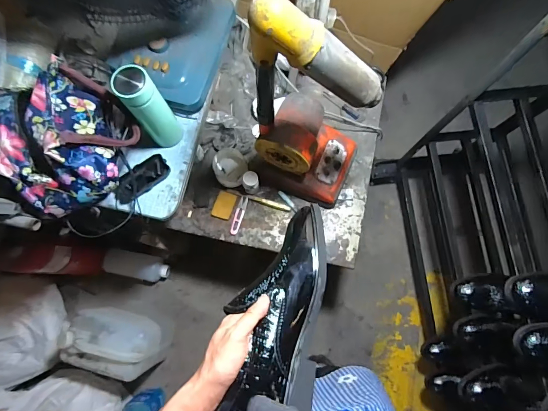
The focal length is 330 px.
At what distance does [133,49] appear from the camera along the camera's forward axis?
698 millimetres

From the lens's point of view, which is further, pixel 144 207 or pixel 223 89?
pixel 223 89

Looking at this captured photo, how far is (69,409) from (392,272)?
3.692ft

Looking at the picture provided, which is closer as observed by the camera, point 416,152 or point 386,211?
point 416,152

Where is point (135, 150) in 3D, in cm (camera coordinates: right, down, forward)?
(-29.8, -12.0, 71.1)

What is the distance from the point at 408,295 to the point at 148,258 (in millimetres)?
953

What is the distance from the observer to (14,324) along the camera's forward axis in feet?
3.430

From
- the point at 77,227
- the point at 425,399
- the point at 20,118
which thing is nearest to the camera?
the point at 20,118

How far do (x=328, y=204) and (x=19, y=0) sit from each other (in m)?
0.782

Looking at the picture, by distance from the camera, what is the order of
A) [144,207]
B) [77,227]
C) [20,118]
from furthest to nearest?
[144,207] > [77,227] > [20,118]

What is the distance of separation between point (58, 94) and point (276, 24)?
1.268 ft

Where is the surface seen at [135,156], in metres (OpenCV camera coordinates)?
(-0.300, -0.106, 0.712)

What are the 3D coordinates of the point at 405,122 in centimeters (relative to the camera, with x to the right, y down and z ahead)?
(55.1, -34.6, 138.1)

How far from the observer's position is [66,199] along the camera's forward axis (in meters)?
0.538

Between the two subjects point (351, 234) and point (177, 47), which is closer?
point (177, 47)

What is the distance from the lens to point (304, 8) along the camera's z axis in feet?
2.490

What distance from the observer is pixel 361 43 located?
0.921 meters

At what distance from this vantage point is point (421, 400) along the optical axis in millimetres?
1129

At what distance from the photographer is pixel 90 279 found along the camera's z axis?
1172 millimetres

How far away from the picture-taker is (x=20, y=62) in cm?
62.3

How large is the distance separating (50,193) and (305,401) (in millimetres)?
488

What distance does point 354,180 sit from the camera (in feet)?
2.934

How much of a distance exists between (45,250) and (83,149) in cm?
52.5
